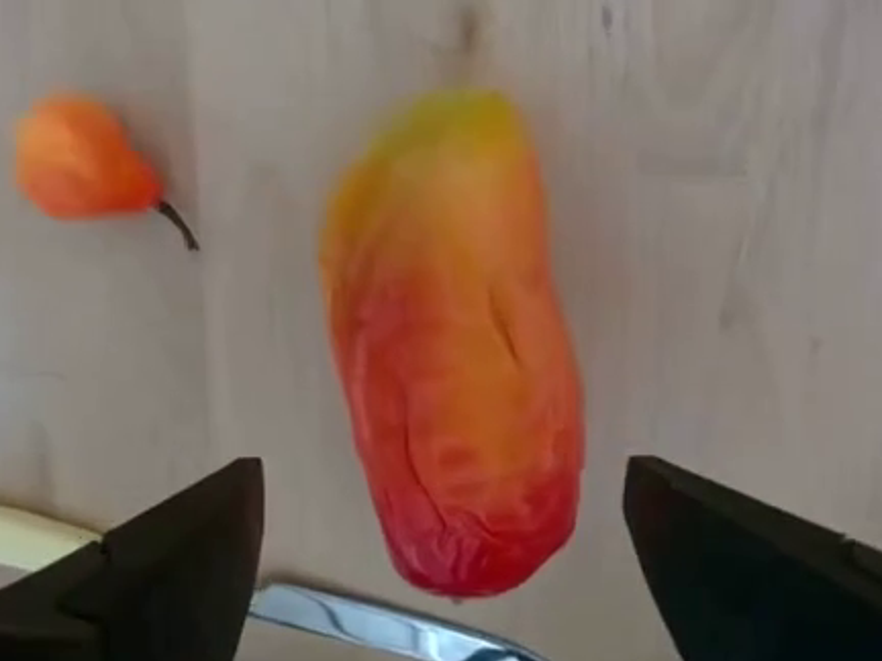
Operator: How wide is the long red-orange-yellow fruit at [452, 335] from the gripper's point of view? No need to be exact.
Robot: About 52mm.
Operator: distance camera the long red-orange-yellow fruit at [452, 335]
No need to be exact.
Robot: About 133mm.
Operator: Estimate the actual length of the long red-orange-yellow fruit at [452, 335]. No need to be exact.
Robot: About 112mm.
